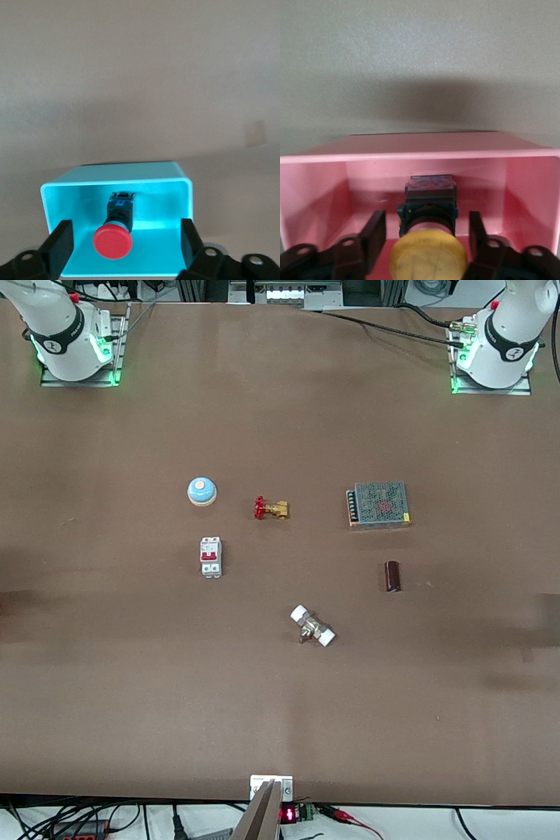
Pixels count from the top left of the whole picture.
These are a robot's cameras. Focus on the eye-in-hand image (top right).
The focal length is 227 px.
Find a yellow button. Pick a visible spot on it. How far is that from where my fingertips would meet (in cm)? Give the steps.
Where the fingertips would meet: at (428, 223), depth ≈ 16.4 cm
Yellow button: at (428, 253), depth ≈ 10.3 cm
Ahead = object depth - fingertip depth = 10.3 - 16.4 = -6.1 cm
Right of the fingertips ≈ 0.4 cm
Down from the fingertips ≈ -0.8 cm
Total distance = √(ahead² + right² + down²) = √((-6.1)² + 0.4² + (-0.8)²) = 6.2 cm
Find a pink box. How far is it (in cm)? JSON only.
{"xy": [535, 175], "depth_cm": 13.8}
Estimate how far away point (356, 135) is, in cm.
17.2
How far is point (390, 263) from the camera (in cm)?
10.7
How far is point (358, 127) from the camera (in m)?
0.17
